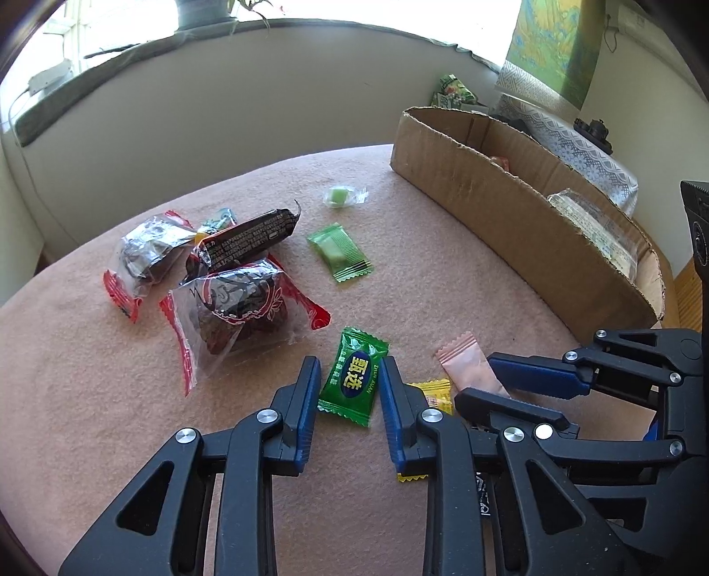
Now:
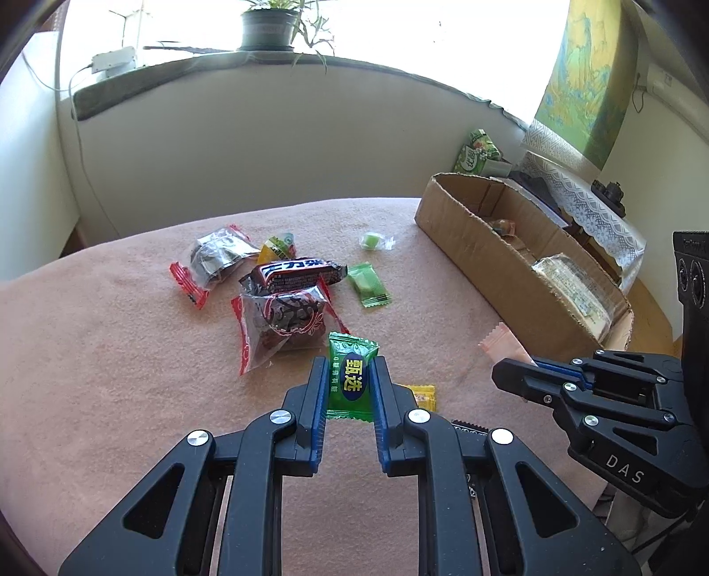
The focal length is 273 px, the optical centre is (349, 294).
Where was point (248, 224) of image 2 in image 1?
[190, 206]
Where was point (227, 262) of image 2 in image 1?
[155, 256]
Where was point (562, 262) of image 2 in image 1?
[572, 199]
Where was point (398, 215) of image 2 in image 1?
[369, 164]
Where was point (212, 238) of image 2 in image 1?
[138, 231]
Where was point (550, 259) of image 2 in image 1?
[558, 196]
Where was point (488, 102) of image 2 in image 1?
[455, 46]
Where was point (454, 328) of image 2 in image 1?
[461, 292]
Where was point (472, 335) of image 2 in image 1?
[484, 298]
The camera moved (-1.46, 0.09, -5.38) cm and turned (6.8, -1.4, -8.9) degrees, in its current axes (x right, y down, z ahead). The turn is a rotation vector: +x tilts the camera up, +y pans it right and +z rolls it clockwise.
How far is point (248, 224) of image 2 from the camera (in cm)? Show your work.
In image 1: (190, 206)
Lens distortion: too large to triangulate
Depth ≈ 25.5 cm
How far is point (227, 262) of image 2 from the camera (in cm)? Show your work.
In image 1: (155, 256)
Lens distortion: too large to triangulate
Depth ≈ 18.5 cm
